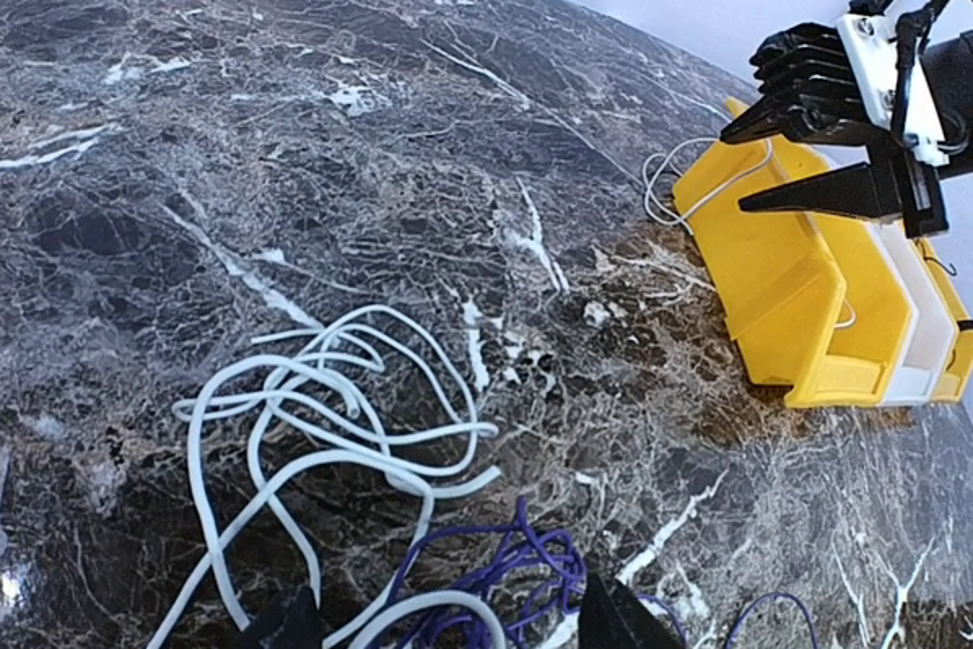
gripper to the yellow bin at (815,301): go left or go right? Right.
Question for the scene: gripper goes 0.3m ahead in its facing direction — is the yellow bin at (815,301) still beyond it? No.
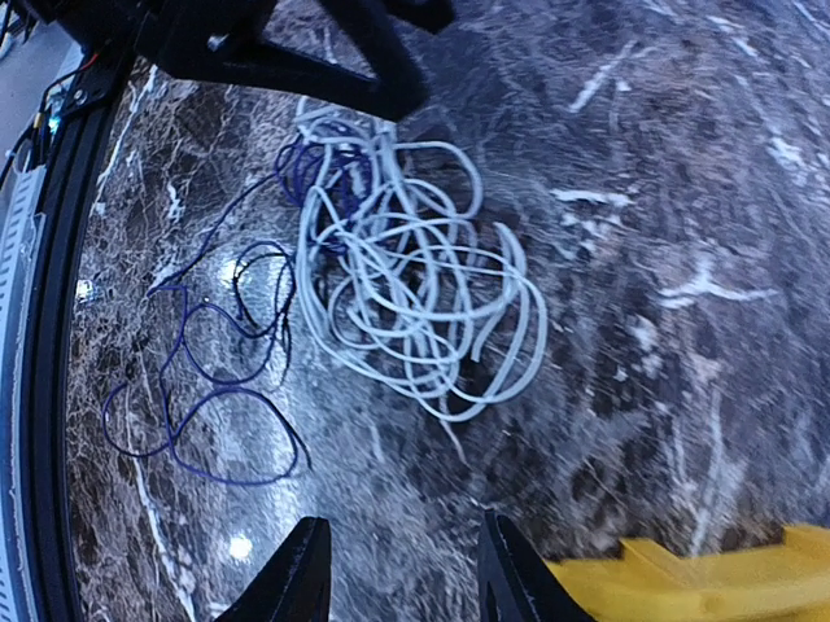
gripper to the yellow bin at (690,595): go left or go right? Right.
